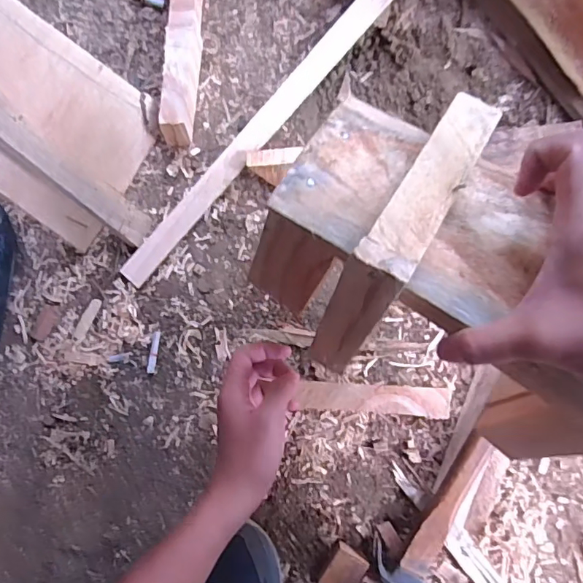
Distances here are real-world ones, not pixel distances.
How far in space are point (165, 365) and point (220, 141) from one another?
258mm

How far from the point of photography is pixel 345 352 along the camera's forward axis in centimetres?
37.5

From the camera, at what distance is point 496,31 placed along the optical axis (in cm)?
59.9

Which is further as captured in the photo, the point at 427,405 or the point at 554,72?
the point at 554,72

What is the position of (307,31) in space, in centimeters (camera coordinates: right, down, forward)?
(1.2, -27.9, 60.6)

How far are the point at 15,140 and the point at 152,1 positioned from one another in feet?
0.927

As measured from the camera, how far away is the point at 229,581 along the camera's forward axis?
0.453 meters

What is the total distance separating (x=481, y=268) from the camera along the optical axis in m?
0.319

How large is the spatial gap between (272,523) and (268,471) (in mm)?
161

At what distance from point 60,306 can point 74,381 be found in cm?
8.6

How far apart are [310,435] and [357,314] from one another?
24.3 cm

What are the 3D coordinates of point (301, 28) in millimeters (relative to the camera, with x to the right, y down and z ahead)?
(6, -282, 607)

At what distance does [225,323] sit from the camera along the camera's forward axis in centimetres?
54.9

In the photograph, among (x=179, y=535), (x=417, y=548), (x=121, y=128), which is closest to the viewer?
(x=179, y=535)

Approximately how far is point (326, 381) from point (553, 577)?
0.998 ft

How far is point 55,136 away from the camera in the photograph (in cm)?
49.1

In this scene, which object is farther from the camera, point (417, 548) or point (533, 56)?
point (533, 56)

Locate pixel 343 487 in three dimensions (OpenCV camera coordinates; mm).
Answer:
(54, 213, 522)

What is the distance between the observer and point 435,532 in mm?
492

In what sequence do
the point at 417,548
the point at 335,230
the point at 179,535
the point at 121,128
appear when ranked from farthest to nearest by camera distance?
the point at 121,128 > the point at 417,548 > the point at 179,535 > the point at 335,230

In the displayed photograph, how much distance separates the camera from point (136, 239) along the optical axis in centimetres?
55.3

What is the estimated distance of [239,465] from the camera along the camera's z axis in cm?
37.6

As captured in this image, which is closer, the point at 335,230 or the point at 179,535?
the point at 335,230
